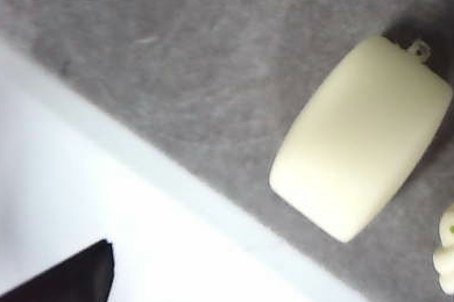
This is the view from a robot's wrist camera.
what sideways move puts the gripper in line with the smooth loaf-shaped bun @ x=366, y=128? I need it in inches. 0.8 inches to the right
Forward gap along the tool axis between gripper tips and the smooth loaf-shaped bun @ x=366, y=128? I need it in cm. roughly 3.5 centimetres
